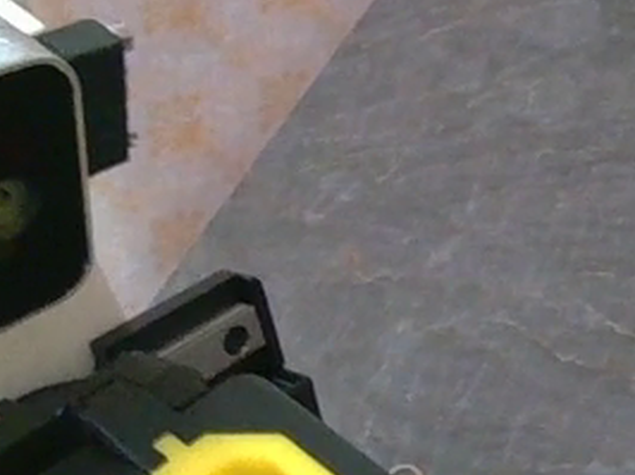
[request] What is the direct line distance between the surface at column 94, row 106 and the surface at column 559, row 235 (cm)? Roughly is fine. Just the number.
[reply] 34
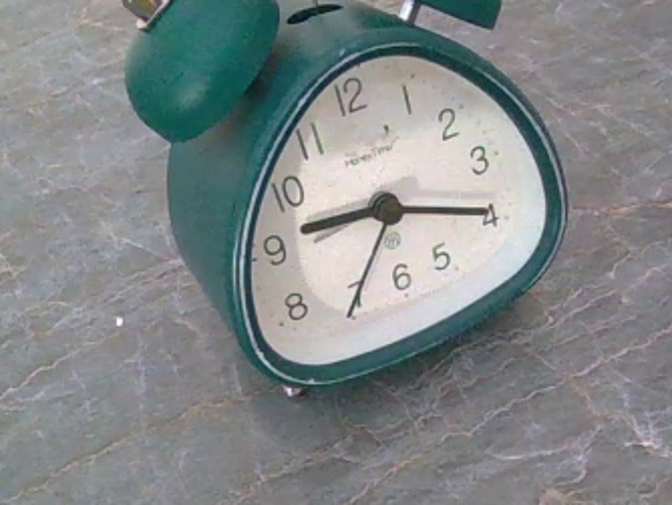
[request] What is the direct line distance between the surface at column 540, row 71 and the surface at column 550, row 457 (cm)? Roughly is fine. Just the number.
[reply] 17
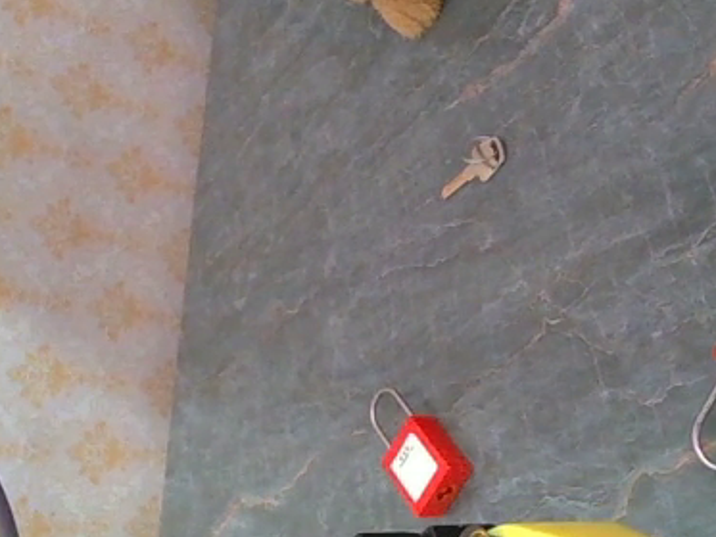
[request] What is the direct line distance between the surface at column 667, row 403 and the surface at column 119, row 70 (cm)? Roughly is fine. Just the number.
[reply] 68
